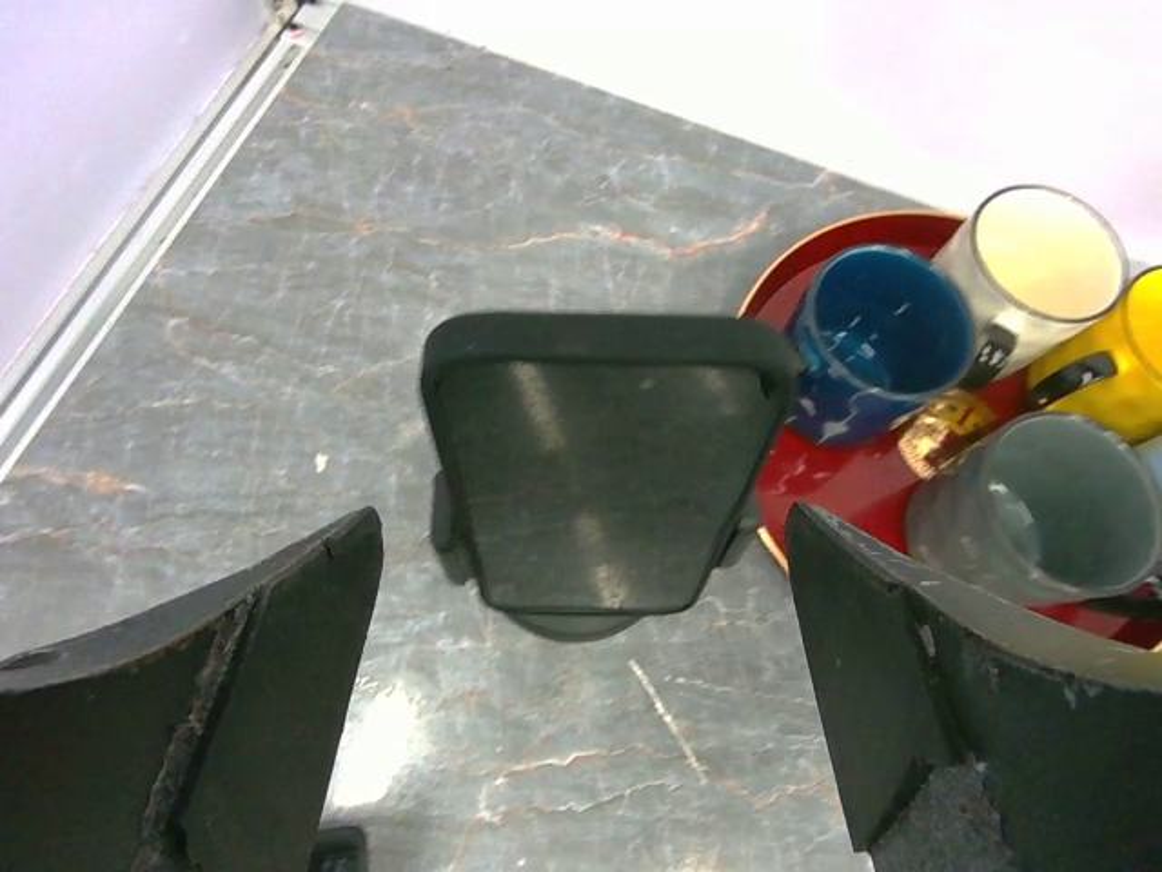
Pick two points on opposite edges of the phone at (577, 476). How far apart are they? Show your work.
Physical size ~ 7.5 cm
Edge pixels: (438, 473), (754, 480)
Size in the image = sqrt((754 - 438)**2 + (480 - 473)**2) = 316 px
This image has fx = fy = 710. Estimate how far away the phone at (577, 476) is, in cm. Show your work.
Distance = focal length * physical size / size in the image = 710 * 7.5 / 316 = 16.9 cm
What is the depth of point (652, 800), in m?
0.35
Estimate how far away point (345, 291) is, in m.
0.43
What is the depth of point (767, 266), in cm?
47.2
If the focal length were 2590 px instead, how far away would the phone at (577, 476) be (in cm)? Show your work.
Distance = focal length * physical size / size in the image = 2590 * 7.5 / 316 = 61.5 cm
